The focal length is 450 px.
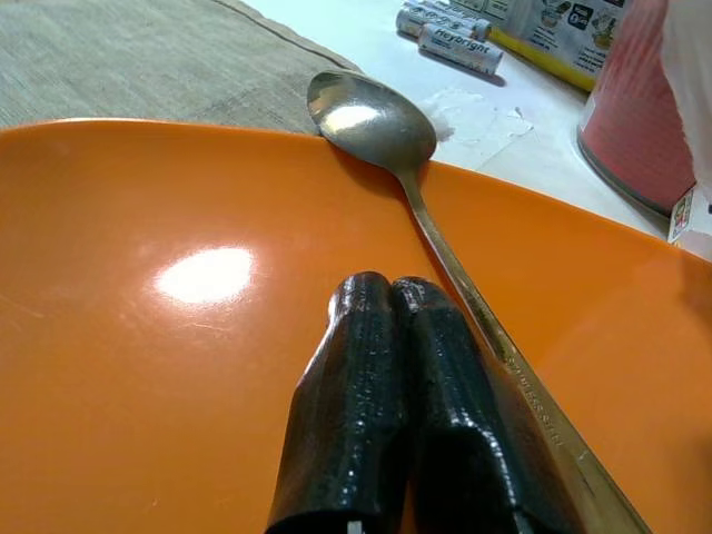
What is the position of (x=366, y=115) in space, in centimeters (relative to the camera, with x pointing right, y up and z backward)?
(0.4, 5.1, -15.6)

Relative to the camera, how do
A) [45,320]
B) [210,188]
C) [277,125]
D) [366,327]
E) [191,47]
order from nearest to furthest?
[366,327] < [45,320] < [210,188] < [277,125] < [191,47]

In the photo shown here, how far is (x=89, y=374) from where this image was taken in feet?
0.318

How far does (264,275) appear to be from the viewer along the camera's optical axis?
0.390ft

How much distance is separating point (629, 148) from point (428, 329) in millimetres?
147

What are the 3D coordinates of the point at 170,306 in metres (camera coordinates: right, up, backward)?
(-0.045, -0.011, -0.110)

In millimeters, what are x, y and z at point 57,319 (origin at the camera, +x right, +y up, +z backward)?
(-69, -13, -103)

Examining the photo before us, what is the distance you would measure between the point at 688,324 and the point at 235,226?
0.131 meters

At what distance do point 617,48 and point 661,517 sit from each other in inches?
6.58

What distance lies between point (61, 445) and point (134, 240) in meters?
0.052

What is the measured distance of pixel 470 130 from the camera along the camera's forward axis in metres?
0.199

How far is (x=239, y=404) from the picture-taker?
0.097 metres

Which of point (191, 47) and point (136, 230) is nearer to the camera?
point (136, 230)

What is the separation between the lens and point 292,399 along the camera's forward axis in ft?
0.323

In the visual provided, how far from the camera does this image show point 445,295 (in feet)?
0.301

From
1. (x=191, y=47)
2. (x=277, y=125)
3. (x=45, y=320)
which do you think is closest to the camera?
(x=45, y=320)

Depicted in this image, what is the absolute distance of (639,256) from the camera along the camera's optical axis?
0.140m

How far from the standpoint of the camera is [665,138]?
0.517ft

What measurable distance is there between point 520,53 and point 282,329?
0.240 metres

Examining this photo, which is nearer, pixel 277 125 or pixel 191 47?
pixel 277 125

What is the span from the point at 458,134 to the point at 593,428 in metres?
0.133

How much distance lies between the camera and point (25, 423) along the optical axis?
0.293ft

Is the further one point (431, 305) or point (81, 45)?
point (81, 45)
